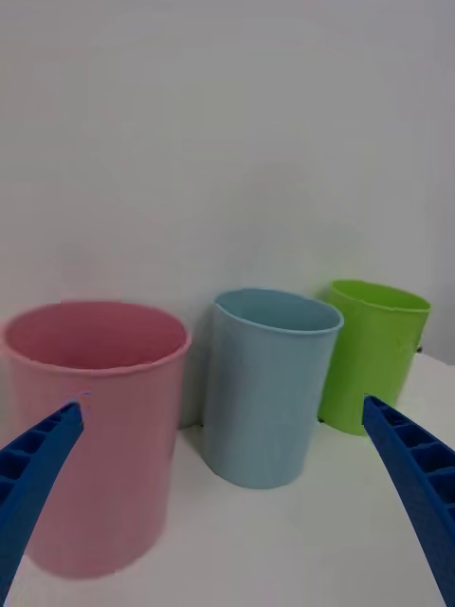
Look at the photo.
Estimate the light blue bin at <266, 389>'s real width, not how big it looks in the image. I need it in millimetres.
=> About 148 millimetres across.
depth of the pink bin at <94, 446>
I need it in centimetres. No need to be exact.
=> I'd say 30 centimetres.
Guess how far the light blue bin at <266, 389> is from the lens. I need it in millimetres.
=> Around 429 millimetres.
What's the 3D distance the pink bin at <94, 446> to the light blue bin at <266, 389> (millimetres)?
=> Roughly 202 millimetres.
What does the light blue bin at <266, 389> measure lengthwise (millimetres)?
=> around 269 millimetres
